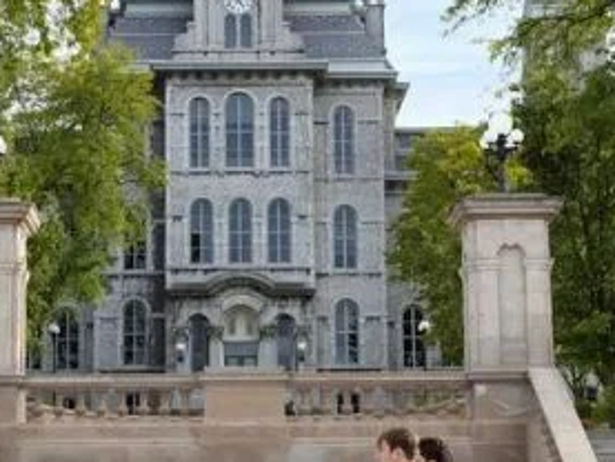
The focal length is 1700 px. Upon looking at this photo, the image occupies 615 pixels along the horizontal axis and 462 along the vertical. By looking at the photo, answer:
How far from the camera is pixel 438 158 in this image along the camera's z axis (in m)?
50.2

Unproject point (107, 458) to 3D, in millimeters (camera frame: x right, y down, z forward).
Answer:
(-2639, 3007, 22291)

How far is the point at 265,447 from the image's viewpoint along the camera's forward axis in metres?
22.3

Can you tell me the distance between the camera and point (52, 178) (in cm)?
4762

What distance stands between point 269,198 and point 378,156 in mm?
5535

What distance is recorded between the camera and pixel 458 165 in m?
46.9

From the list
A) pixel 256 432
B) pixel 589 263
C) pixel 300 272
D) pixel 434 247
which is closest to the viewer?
pixel 256 432

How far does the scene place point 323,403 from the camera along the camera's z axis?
24.1 meters

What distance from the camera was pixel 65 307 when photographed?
69365 mm

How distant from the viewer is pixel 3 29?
109ft

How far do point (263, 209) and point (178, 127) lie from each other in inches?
198

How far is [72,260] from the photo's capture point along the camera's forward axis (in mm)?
48551

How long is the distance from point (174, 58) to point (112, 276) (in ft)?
31.8

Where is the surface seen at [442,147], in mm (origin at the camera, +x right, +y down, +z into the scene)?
(3979, -2452, 50465)

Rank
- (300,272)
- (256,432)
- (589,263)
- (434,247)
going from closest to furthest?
1. (256,432)
2. (589,263)
3. (434,247)
4. (300,272)

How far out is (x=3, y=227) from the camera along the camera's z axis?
23.6 metres

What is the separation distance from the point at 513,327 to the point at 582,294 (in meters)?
16.1

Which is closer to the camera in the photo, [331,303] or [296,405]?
[296,405]

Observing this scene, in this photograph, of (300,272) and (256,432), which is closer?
(256,432)

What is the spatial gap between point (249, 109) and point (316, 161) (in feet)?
12.1

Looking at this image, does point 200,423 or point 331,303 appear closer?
point 200,423

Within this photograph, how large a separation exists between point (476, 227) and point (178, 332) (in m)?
47.3

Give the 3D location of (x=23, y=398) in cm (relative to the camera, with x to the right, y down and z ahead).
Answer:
(-384, 227, 2276)
